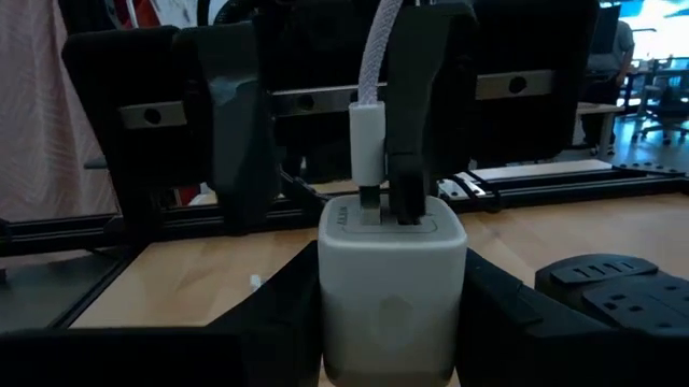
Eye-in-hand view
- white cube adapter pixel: 390,281
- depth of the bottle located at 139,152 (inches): Can't see any bottle
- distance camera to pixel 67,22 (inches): 14.0
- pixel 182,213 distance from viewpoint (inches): 18.8
